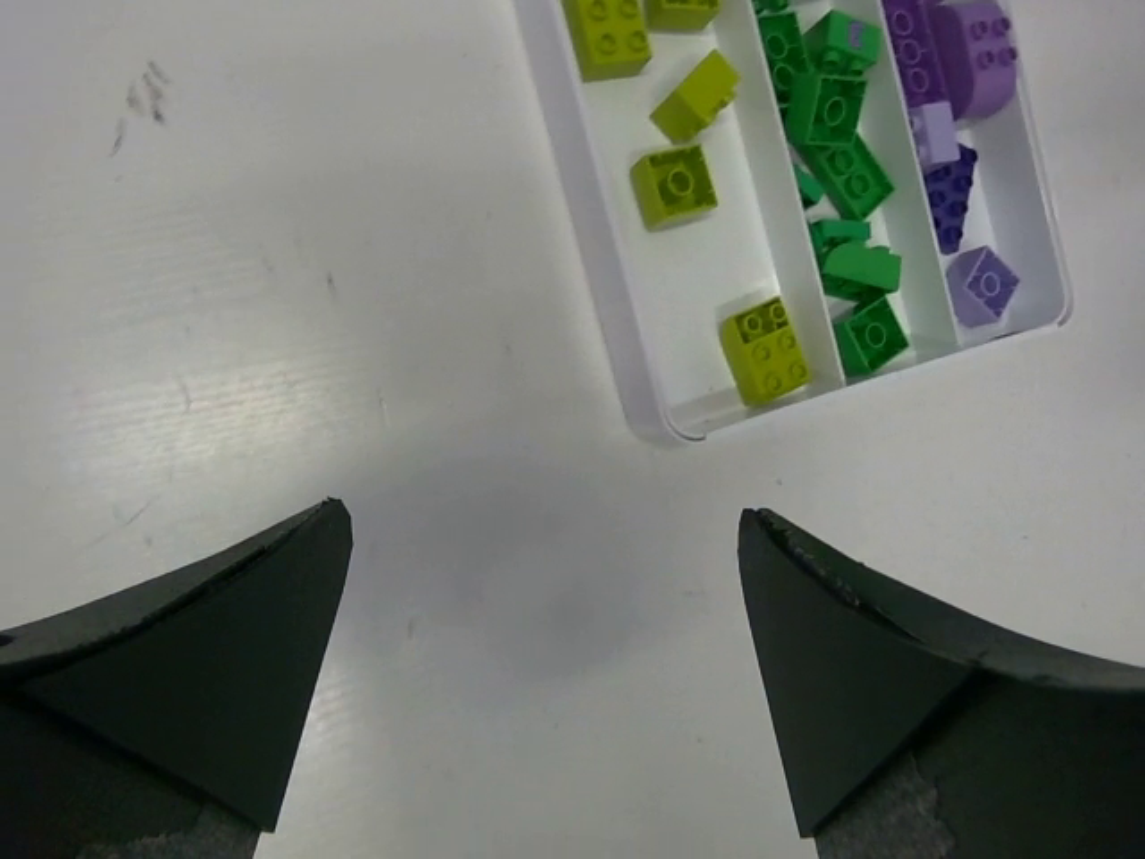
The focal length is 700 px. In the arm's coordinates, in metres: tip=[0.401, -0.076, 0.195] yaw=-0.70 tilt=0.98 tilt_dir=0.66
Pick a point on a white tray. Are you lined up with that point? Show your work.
White tray: at (666, 287)
Where the gripper would land, going straight down: (440, 494)
Gap right in the image ~ 0.111 m
Gap up in the image ~ 0.106 m
Image right, in the arm's axes = (cos(yaw), sin(yaw)) = (cos(-0.70), sin(-0.70)) = (0.765, -0.644)
Image up, in the arm's axes = (-sin(yaw), cos(yaw)) = (0.644, 0.765)
Move = gap right * image right + gap up * image up = 0.111 * (0.765, -0.644) + 0.106 * (0.644, 0.765) = (0.153, 0.010) m
Goal = tip + move = (0.401, -0.076) + (0.153, 0.010) = (0.554, -0.066) m
Length of the move = sqrt(0.153**2 + 0.010**2) = 0.153 m
Lined up (within 0.02 m)? 0.153 >= 0.02, so no
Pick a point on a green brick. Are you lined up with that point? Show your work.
Green brick: at (673, 188)
Where the gripper would land, going straight down: (440, 494)
Gap right in the image ~ 0.104 m
Gap up in the image ~ 0.149 m
Image right, in the arm's axes = (cos(yaw), sin(yaw)) = (cos(-0.70), sin(-0.70)) = (0.765, -0.644)
Image up, in the arm's axes = (-sin(yaw), cos(yaw)) = (0.644, 0.765)
Move = gap right * image right + gap up * image up = 0.104 * (0.765, -0.644) + 0.149 * (0.644, 0.765) = (0.176, 0.047) m
Goal = tip + move = (0.401, -0.076) + (0.176, 0.047) = (0.577, -0.029) m
Length of the move = sqrt(0.176**2 + 0.047**2) = 0.182 m
Lined up (within 0.02 m)? 0.182 >= 0.02, so no
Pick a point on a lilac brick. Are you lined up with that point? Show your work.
Lilac brick: at (979, 281)
Where the gripper would land, going straight down: (440, 494)
Gap right in the image ~ 0.297 m
Gap up in the image ~ 0.124 m
Image right, in the arm's axes = (cos(yaw), sin(yaw)) = (cos(-0.70), sin(-0.70)) = (0.765, -0.644)
Image up, in the arm's axes = (-sin(yaw), cos(yaw)) = (0.644, 0.765)
Move = gap right * image right + gap up * image up = 0.297 * (0.765, -0.644) + 0.124 * (0.644, 0.765) = (0.307, -0.096) m
Goal = tip + move = (0.401, -0.076) + (0.307, -0.096) = (0.708, -0.172) m
Length of the move = sqrt(0.307**2 + (-0.096)**2) = 0.322 m
Lined up (within 0.02 m)? 0.322 >= 0.02, so no
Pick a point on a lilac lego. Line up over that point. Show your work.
Lilac lego: at (907, 25)
Where the gripper would land, going straight down: (440, 494)
Gap right in the image ~ 0.244 m
Gap up in the image ~ 0.261 m
Image right, in the arm's axes = (cos(yaw), sin(yaw)) = (cos(-0.70), sin(-0.70)) = (0.765, -0.644)
Image up, in the arm's axes = (-sin(yaw), cos(yaw)) = (0.644, 0.765)
Move = gap right * image right + gap up * image up = 0.244 * (0.765, -0.644) + 0.261 * (0.644, 0.765) = (0.355, 0.043) m
Goal = tip + move = (0.401, -0.076) + (0.355, 0.043) = (0.756, -0.033) m
Length of the move = sqrt(0.355**2 + 0.043**2) = 0.358 m
Lined up already (within 0.02 m)? 0.358 >= 0.02, so no
